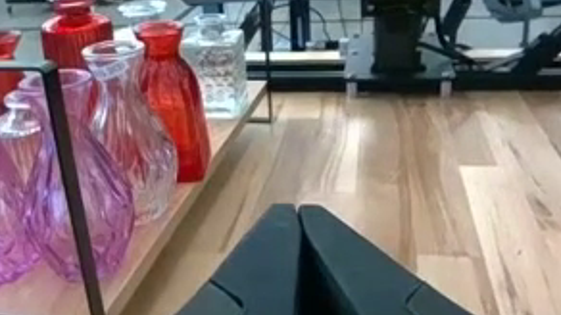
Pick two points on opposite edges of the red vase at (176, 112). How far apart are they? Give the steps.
Physical size ≈ 11.7 cm
Edges: (150, 21), (196, 179)
Apparent size = √((196 − 150)² + (179 − 21)²) = 165 px
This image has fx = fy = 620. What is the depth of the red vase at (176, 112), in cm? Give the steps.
Distance = focal length × physical size / apparent size = 620 × 11.7 / 165 = 44.0 cm
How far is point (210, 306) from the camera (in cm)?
6.8
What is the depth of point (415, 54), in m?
0.73
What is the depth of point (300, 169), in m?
0.56
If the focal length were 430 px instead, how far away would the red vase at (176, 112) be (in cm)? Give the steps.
Distance = focal length × physical size / apparent size = 430 × 11.7 / 165 = 30.5 cm
